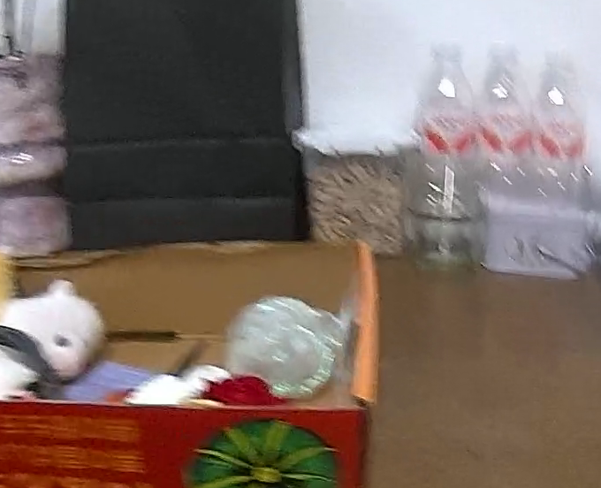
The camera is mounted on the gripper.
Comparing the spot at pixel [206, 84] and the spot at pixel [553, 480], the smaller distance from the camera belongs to the spot at pixel [553, 480].
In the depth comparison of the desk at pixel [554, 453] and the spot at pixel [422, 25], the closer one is the desk at pixel [554, 453].
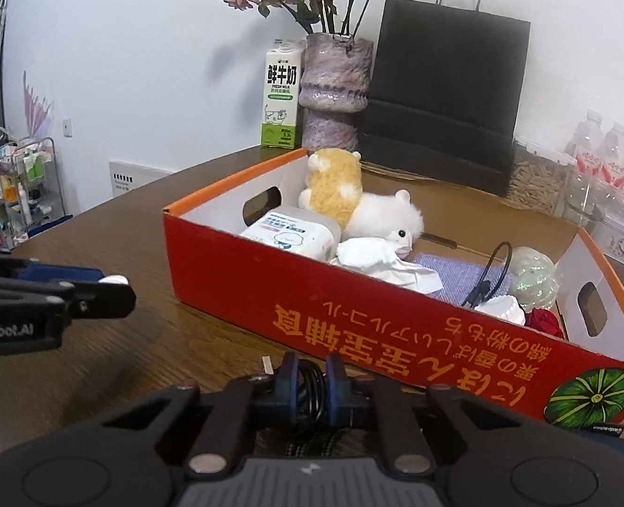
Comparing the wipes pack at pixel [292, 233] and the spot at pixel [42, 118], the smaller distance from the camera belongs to the wipes pack at pixel [292, 233].
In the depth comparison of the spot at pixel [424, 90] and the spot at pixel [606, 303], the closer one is the spot at pixel [606, 303].
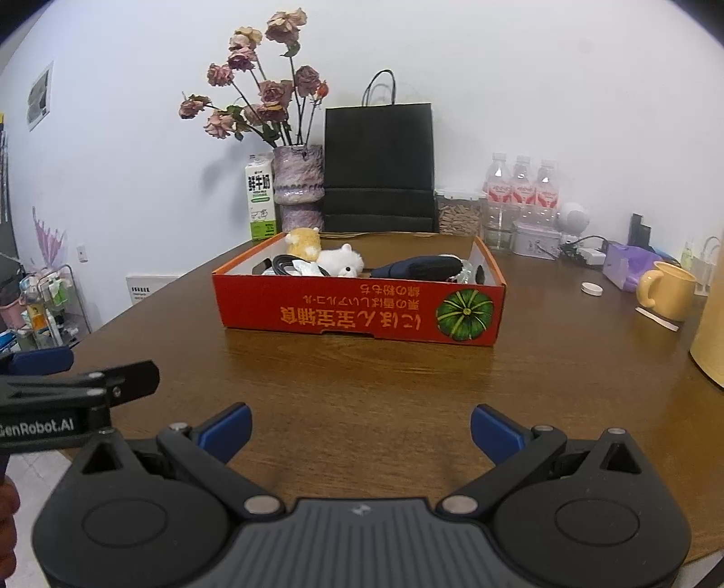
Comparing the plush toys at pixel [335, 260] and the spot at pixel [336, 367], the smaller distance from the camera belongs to the spot at pixel [336, 367].
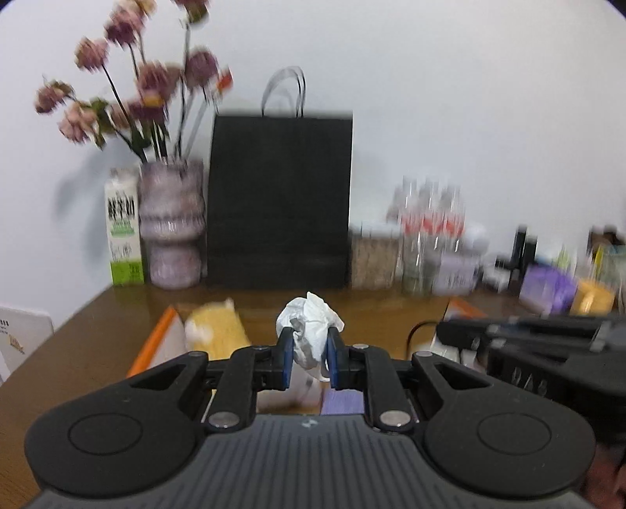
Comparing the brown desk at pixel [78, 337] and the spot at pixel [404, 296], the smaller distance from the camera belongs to the brown desk at pixel [78, 337].
